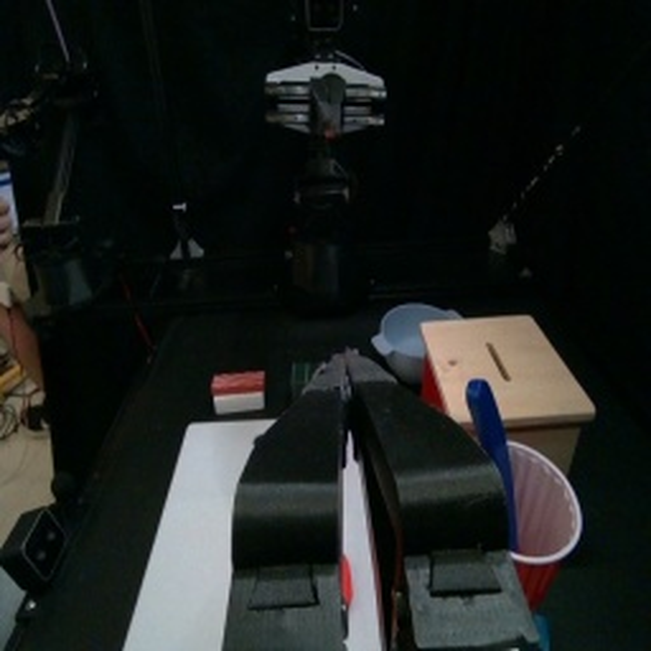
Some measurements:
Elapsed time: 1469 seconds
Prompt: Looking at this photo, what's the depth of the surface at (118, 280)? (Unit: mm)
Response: 796

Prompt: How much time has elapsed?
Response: 1469 seconds have elapsed.

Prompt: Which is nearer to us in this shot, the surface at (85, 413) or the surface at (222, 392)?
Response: surface at (222, 392)

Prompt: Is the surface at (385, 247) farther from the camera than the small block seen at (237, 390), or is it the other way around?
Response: surface at (385, 247)

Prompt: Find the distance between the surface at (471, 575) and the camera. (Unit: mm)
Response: 70

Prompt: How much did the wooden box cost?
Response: I can't tell its price from a photo.

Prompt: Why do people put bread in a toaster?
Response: They do it to make the bread warm, brown and crisp.

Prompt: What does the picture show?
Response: A black robot gripper reaches over a dark table holding a white board and several objects, with another robot arm facing it.

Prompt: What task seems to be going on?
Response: Robot tabletop manipulation

